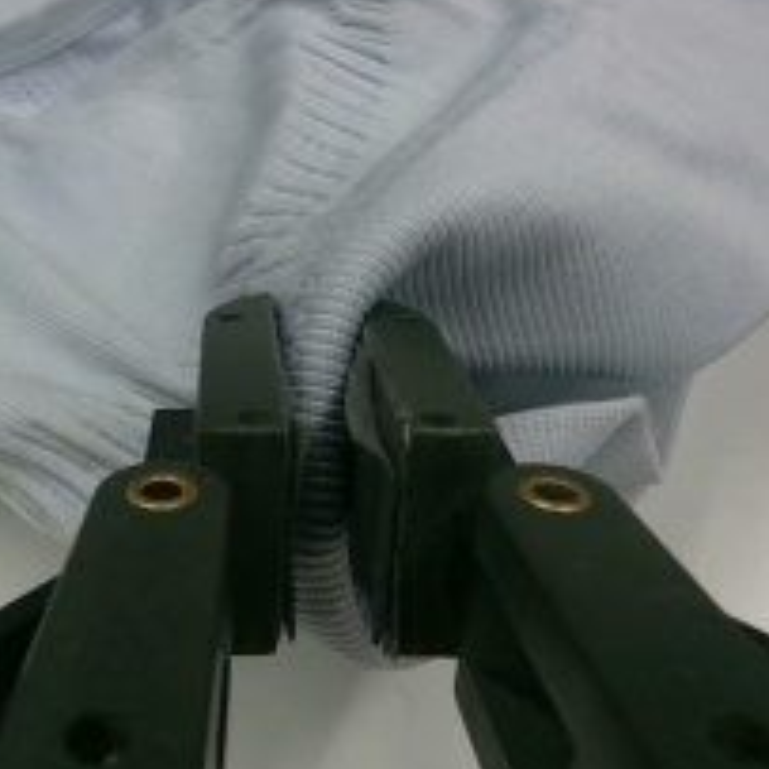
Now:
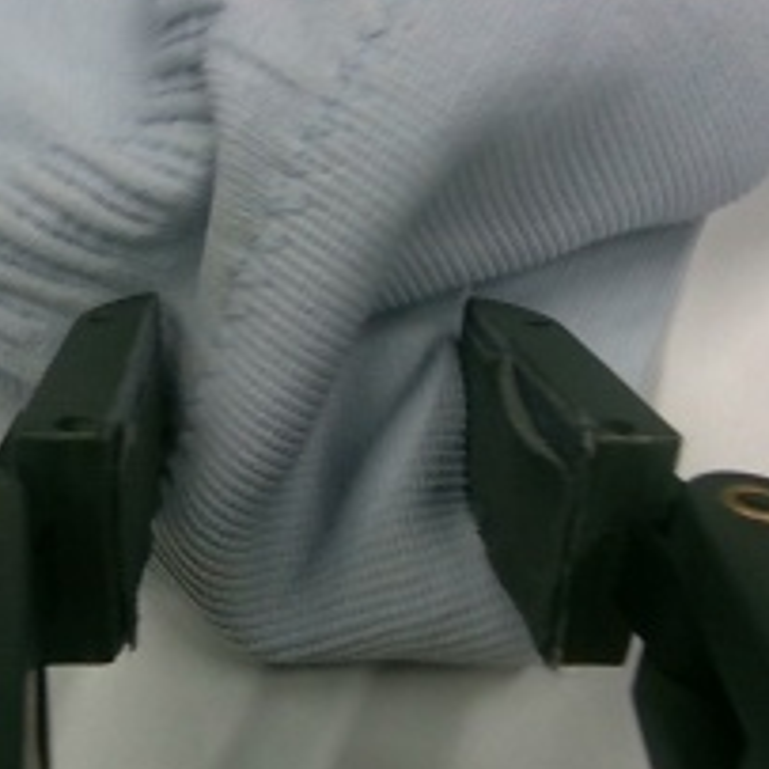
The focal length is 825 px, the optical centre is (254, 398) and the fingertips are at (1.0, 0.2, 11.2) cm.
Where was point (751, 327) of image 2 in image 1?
[710, 522]
